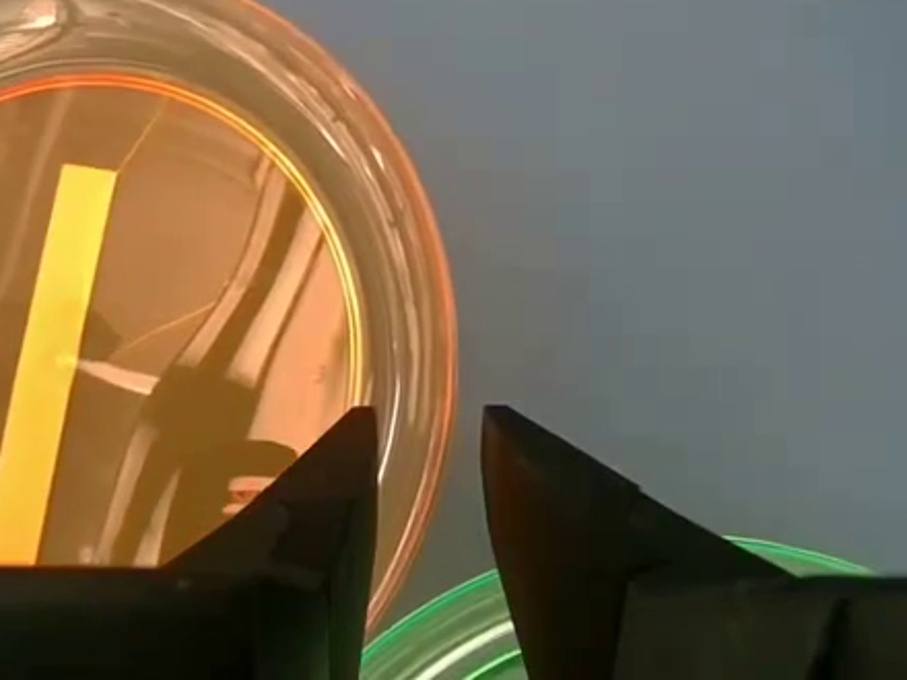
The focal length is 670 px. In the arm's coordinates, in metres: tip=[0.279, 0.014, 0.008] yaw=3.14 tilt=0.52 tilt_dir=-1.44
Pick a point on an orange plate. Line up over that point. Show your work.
Orange plate: pixel (91, 266)
Going straight down, the gripper lands at: (425, 431)
Error right in the image ≈ -0.068 m
Error up in the image ≈ 0.034 m
Image right, in the arm's axes = (cos(yaw), sin(yaw)) = (cos(3.14), sin(3.14)) = (-1.000, 0.002)
Image up, in the arm's axes = (-sin(yaw), cos(yaw)) = (-0.002, -1.000)
Move = error right · image right + error up · image up = -0.068 · (-1.000, 0.002) + 0.034 · (-0.002, -1.000) = (0.068, -0.034) m
Target = tip + move = (0.279, 0.014) + (0.068, -0.034) = (0.347, -0.020) m
Length of the move = √(0.068² + (-0.034)²) = 0.076 m
Lined up before the move (within 0.02 m)? 0.076 ≥ 0.02, so no
